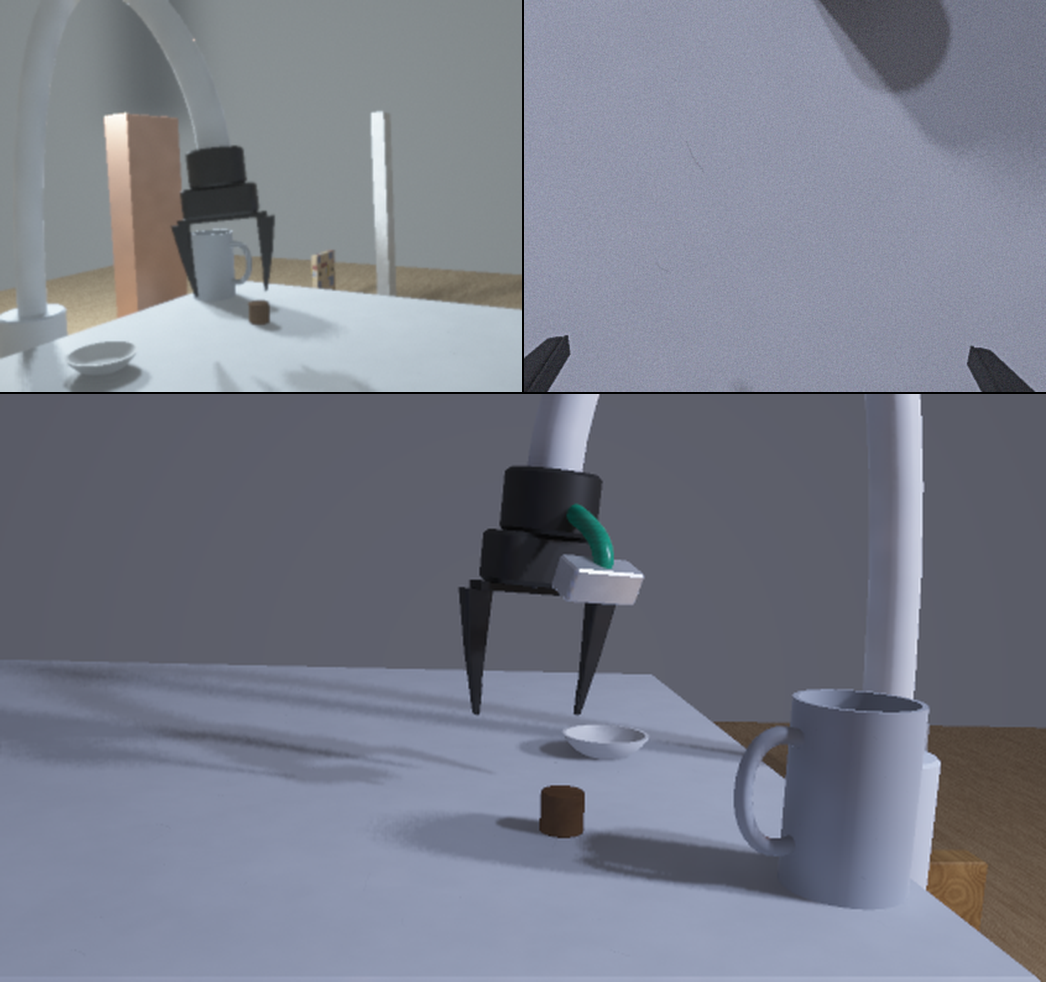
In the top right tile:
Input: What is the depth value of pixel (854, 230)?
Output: Close to 168 millimeters.
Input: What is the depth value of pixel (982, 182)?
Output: Close to 166 millimeters.
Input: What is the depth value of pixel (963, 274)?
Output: Close to 177 millimeters.
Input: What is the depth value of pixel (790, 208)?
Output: Close to 163 millimeters.
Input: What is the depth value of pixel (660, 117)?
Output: Close to 150 millimeters.
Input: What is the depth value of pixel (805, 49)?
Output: Close to 147 millimeters.
